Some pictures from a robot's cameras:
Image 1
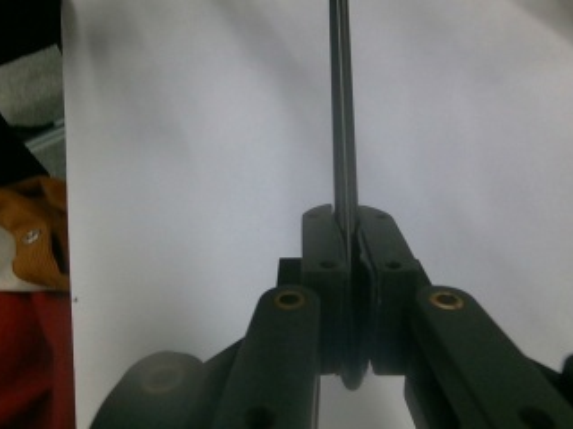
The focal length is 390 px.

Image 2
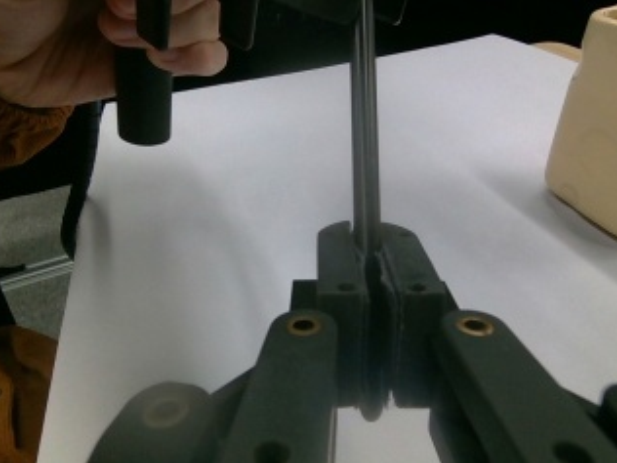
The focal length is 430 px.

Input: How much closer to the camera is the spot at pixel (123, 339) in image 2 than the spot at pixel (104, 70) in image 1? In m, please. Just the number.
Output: 0.053
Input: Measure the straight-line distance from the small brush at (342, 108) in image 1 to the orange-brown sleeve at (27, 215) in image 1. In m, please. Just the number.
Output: 0.258
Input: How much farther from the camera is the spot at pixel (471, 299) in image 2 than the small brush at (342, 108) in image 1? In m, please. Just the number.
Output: 0.079
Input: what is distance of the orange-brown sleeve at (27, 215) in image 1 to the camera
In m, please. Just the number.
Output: 0.288
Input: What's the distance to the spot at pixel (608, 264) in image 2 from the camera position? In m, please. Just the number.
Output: 0.223
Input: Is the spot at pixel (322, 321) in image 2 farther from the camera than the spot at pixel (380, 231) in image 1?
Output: No
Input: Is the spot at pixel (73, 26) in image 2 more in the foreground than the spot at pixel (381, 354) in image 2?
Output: No
